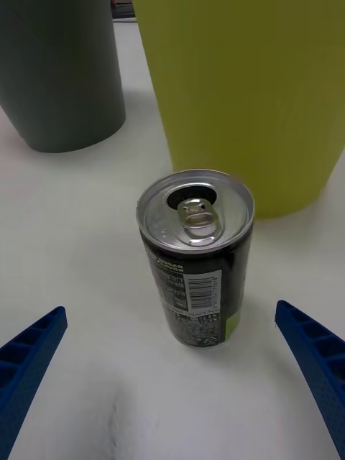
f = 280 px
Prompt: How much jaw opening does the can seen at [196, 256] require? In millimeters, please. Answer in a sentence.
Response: The breadth of the can seen at [196, 256] is about 45 mm.

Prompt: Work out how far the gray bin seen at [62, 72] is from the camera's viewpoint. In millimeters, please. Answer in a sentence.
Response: The gray bin seen at [62, 72] is at a depth of 305 mm.

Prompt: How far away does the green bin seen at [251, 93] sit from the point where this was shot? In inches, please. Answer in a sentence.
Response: The green bin seen at [251, 93] appears at a camera distance of 6.7 in.

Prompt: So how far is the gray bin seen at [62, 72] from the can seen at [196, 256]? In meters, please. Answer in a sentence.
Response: From the gray bin seen at [62, 72] to the can seen at [196, 256] it is 0.297 m.

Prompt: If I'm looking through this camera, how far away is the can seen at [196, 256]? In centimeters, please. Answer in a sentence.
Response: In this image, the depth of the can seen at [196, 256] is roughly 11.0 cm.

